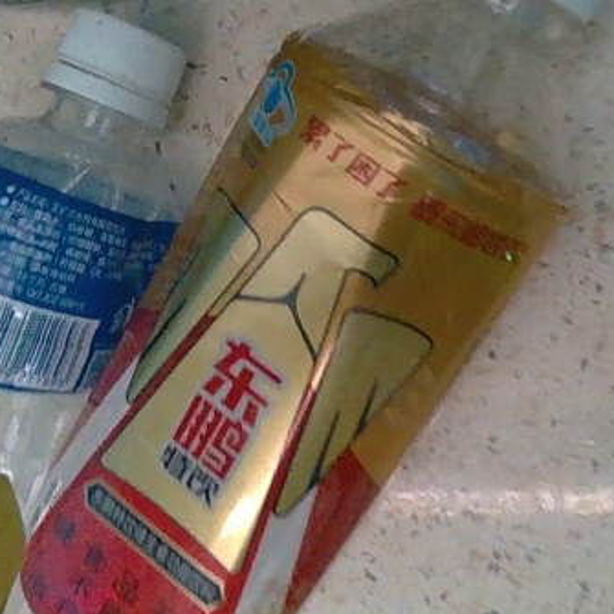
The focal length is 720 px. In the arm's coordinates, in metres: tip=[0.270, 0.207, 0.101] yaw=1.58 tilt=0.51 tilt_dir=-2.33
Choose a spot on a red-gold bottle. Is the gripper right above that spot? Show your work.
Red-gold bottle: pixel (305, 400)
Going straight down, the gripper lands at: (506, 343)
Error right in the image ≈ -0.022 m
Error up in the image ≈ 0.004 m
Image right, in the arm's axes = (cos(yaw), sin(yaw)) = (cos(1.58), sin(1.58)) = (-0.009, 1.000)
Image up, in the arm's axes = (-sin(yaw), cos(yaw)) = (-1.000, -0.009)
Move = error right * image right + error up * image up = -0.022 * (-0.009, 1.000) + 0.004 * (-1.000, -0.009) = (-0.004, -0.022) m
New position = tip + move = (0.270, 0.207) + (-0.004, -0.022) = (0.266, 0.185) m
Length of the move = sqrt((-0.004)^2 + (-0.022)^2) = 0.022 m
Lined up (within 0.02 m)? 0.022 >= 0.02, so no
